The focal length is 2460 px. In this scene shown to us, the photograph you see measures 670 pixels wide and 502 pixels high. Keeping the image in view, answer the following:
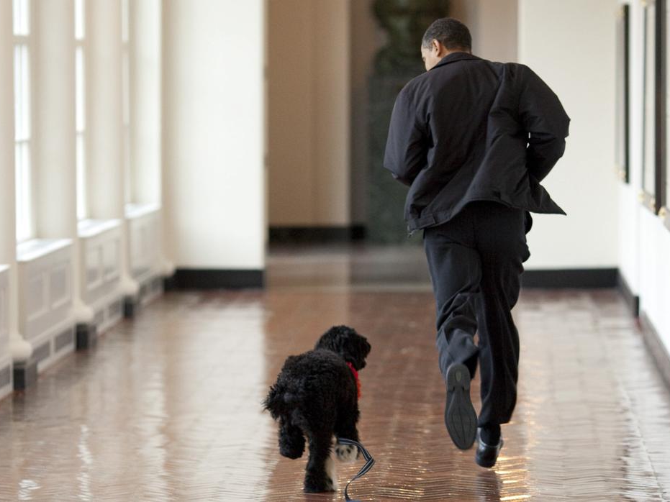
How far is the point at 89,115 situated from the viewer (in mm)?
17804

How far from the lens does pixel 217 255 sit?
73.1ft

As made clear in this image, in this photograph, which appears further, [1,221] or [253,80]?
[253,80]

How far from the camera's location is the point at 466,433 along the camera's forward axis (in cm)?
846

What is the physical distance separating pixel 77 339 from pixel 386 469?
6437mm

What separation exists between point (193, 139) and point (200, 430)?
34.0 ft

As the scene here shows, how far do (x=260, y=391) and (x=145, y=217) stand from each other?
7057 mm

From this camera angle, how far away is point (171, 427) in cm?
1194

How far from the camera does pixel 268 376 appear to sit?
14.6m

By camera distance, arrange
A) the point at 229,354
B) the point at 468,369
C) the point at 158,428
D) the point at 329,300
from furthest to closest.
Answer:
the point at 329,300 > the point at 229,354 > the point at 158,428 > the point at 468,369

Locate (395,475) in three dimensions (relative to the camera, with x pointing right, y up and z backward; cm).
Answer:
(25, -92, -1008)

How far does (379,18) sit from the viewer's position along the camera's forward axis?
31019 millimetres

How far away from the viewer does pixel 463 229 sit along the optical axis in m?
9.21

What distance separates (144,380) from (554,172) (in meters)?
8.10

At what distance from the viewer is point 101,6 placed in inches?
721

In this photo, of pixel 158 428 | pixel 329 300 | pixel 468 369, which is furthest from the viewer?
pixel 329 300

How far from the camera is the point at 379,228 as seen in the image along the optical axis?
30237 millimetres

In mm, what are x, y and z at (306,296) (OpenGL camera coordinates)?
(-250, -397, -21405)

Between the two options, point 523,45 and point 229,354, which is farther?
point 523,45

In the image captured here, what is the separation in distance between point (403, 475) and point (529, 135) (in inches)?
61.0

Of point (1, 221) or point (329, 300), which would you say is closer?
point (1, 221)

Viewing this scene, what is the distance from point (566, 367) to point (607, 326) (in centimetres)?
306

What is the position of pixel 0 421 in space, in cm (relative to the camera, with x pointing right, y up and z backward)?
(-168, -85, -1234)
